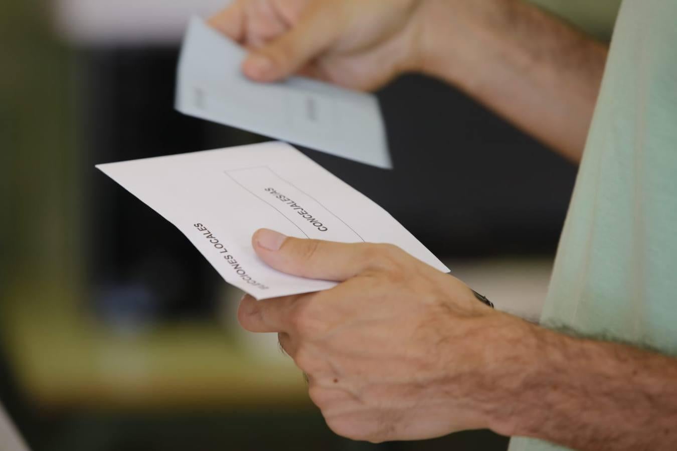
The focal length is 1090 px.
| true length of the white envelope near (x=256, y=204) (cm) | 19.5 |
